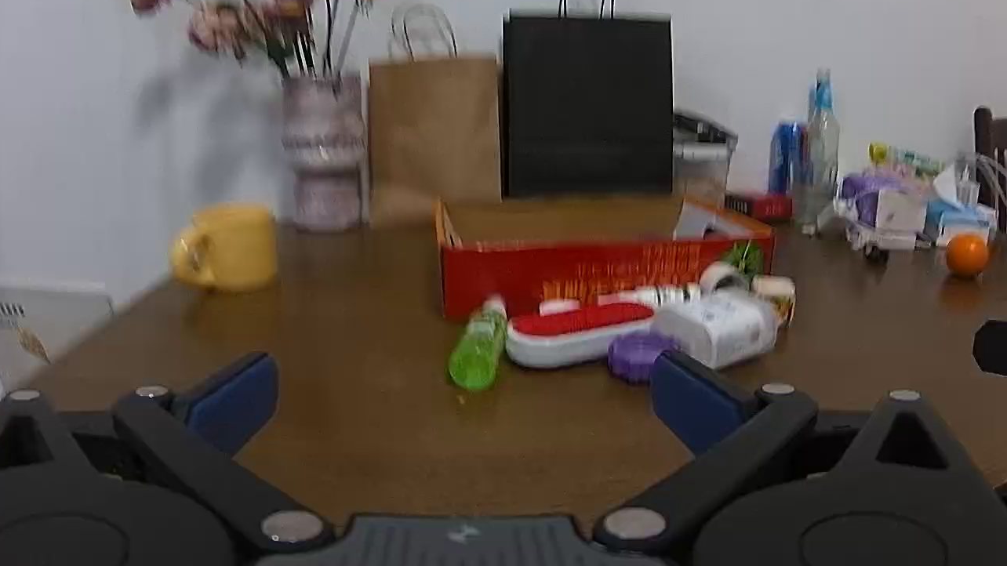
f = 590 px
Toward which side of the frame must the vase be moved to get to the box at x=545, y=248? Say left or right. Answer: right
The brown paper bag at x=431, y=107 stays where it is. Does the box at x=545, y=248 need to move up or down in the image to get there? Answer: up
Considering the location of the vase at x=322, y=125, what displacement along the camera's left/right, up/down and forward/back would the brown paper bag at x=431, y=107 need to reach it? Use m. Use signs: + is right and down and forward. Answer: -0.158, +0.035, -0.061
Assess: is the brown paper bag at x=431, y=107 narrow enough for a finger spread of 0.1 metres? Answer: no
Taking the vase as the reference, is the box at x=545, y=248 closer or farther from the camera's point of view? Answer: closer
